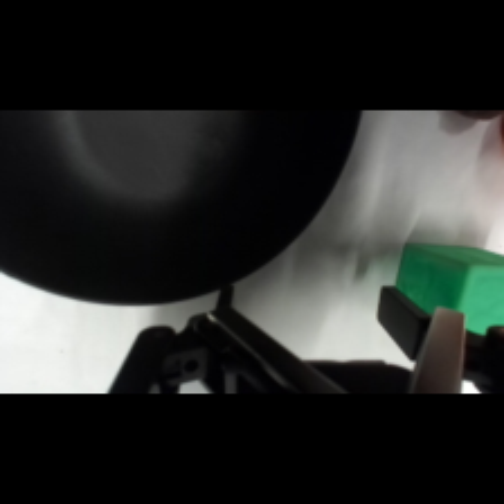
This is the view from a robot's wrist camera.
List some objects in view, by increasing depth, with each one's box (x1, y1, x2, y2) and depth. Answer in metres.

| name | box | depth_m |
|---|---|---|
| green block | [396, 245, 504, 335] | 0.142 |
| black pan | [0, 110, 360, 304] | 0.153 |

